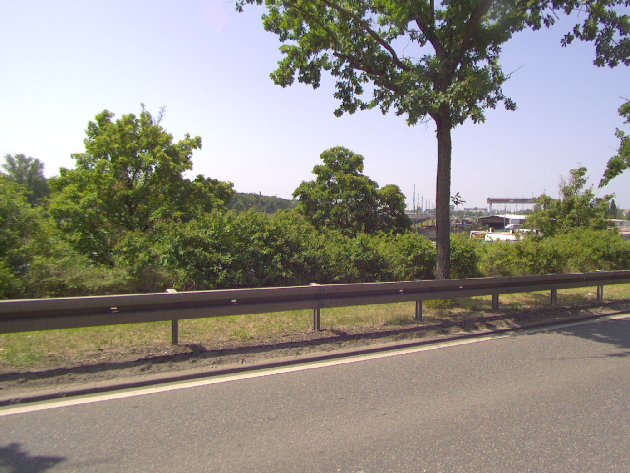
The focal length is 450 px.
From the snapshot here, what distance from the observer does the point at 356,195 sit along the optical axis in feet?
56.9

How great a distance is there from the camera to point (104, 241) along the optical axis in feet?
32.6

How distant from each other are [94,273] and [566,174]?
79.5ft

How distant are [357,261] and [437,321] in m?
4.65

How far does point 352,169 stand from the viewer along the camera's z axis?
61.4 ft

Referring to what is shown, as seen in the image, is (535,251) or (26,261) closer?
(26,261)

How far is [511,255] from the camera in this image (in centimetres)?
1526

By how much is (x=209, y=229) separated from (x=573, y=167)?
21745 millimetres

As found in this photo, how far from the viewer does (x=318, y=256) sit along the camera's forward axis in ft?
35.1

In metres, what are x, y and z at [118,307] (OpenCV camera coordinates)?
(-2.09, 0.73, 4.81)

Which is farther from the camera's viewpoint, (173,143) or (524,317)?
(173,143)

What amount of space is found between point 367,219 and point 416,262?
21.1 feet

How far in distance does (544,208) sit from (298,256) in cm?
1856

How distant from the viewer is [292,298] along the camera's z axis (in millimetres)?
5805

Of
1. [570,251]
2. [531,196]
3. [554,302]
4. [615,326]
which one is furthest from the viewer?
[531,196]

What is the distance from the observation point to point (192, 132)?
12.3 meters

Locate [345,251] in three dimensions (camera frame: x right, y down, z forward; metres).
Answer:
(0.78, 0.36, 11.37)

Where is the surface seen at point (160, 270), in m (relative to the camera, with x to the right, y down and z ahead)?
(-3.10, 0.65, 9.06)

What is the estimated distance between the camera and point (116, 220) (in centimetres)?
1318

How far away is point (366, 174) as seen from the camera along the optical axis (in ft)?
61.3

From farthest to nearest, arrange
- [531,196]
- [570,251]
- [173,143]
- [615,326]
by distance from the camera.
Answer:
[531,196] → [570,251] → [173,143] → [615,326]

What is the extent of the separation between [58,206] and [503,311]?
9413mm

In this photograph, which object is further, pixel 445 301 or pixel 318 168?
pixel 318 168
